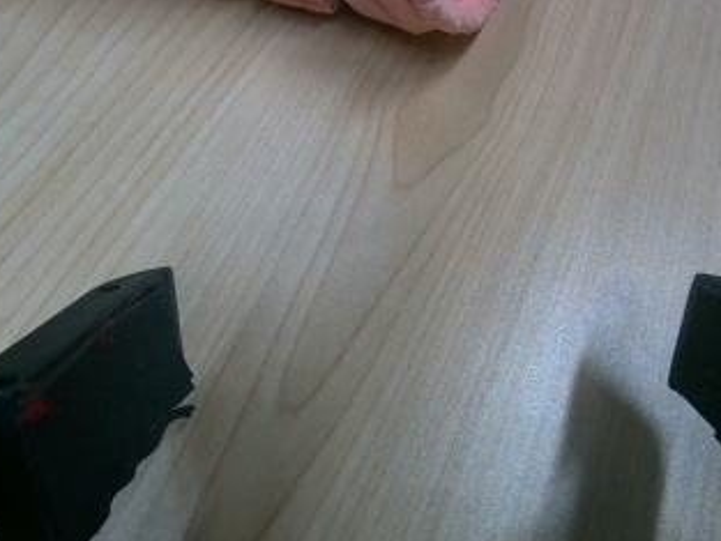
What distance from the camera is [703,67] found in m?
0.142

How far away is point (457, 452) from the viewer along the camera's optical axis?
0.096 meters

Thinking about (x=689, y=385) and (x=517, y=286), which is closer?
(x=689, y=385)

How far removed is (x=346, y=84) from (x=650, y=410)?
0.110m

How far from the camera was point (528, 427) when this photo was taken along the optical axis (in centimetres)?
9.8

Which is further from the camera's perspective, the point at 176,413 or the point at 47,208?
the point at 47,208

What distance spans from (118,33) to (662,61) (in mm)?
160

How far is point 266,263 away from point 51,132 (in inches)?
2.75

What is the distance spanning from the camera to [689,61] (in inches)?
5.65

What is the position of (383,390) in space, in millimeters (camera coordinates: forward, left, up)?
(101, -5, -24)

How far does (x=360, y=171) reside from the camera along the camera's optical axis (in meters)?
0.126

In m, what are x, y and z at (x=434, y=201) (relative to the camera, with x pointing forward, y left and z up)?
(0.122, -0.018, 0.017)

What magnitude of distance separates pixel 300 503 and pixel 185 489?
22 millimetres

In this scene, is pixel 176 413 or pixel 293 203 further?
pixel 293 203

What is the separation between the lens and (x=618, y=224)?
119 millimetres

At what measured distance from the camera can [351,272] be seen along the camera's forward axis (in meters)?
0.113

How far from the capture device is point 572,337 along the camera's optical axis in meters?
0.106
